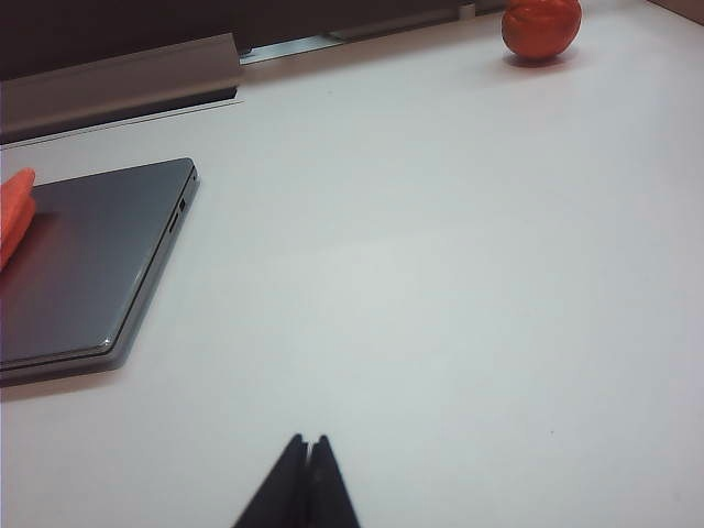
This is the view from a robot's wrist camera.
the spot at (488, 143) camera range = 0.420 m
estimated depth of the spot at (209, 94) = 0.668 m
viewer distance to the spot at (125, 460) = 0.237 m
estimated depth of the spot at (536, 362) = 0.239 m
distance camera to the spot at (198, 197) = 0.436 m
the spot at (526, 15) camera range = 0.508 m
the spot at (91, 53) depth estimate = 0.708 m
